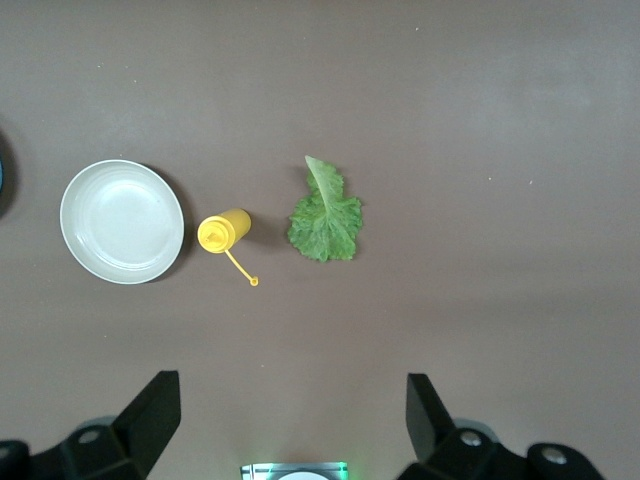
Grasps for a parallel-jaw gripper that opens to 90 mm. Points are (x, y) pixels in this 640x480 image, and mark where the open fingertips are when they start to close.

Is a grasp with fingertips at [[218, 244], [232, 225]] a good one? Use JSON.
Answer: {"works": false, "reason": "too_narrow"}

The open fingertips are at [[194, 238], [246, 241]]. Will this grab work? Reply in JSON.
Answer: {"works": true}

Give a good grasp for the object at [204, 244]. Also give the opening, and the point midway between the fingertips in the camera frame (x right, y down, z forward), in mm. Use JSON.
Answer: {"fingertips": [[202, 254], [243, 213]], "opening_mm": 79, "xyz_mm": [-131, -10, 510]}

